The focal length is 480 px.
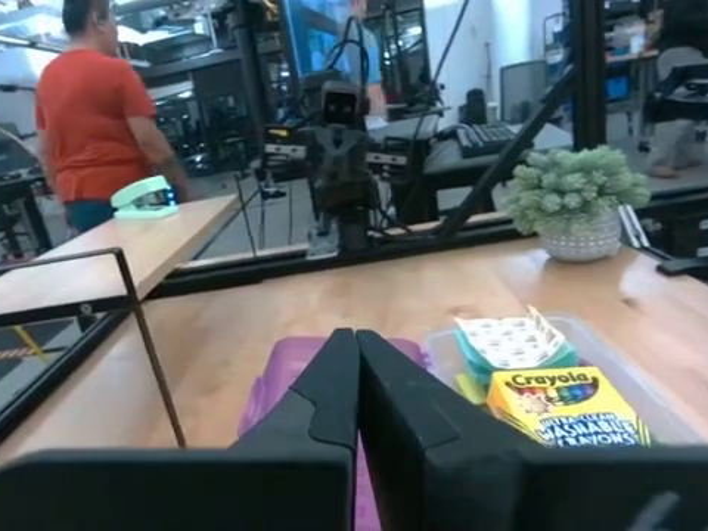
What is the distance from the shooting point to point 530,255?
675mm

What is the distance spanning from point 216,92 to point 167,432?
132.38 inches

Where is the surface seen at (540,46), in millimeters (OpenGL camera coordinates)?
(1359, 1608, -3629)

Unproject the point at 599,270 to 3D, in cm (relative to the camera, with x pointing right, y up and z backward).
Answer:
(29.1, -0.6, -59.4)

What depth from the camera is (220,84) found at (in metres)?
3.334

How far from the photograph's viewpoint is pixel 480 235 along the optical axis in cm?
74.8

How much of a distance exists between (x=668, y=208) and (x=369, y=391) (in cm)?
80.7

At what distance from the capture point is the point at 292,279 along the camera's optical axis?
739 mm

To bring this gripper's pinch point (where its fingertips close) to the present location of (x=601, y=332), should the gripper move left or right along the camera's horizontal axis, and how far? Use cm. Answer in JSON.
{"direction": "right", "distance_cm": 22.8}

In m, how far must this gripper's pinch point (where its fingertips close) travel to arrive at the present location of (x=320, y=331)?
0.450

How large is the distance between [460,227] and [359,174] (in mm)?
249

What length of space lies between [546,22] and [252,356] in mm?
3890

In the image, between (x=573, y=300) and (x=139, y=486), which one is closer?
(x=139, y=486)

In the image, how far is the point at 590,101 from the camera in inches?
26.80

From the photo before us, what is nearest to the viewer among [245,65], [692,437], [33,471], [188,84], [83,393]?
[33,471]

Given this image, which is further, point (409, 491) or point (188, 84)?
point (188, 84)

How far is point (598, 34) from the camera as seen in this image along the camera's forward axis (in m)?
0.656

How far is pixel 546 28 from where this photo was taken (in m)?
3.599

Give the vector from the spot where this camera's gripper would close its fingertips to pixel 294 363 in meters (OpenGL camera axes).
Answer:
(-0.055, -0.068, -0.317)

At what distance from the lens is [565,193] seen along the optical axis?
586 millimetres

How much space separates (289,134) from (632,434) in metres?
0.448

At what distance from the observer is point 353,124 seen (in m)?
0.591

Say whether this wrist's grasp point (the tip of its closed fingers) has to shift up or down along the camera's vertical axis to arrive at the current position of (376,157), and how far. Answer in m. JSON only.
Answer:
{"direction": "up", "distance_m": 0.150}

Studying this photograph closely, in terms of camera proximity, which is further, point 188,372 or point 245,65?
point 245,65

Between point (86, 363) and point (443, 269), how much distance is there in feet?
1.596

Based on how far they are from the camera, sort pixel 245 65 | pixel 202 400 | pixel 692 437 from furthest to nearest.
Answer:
pixel 245 65
pixel 202 400
pixel 692 437

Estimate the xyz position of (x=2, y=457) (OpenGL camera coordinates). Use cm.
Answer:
(-32.0, -17.5, -40.3)
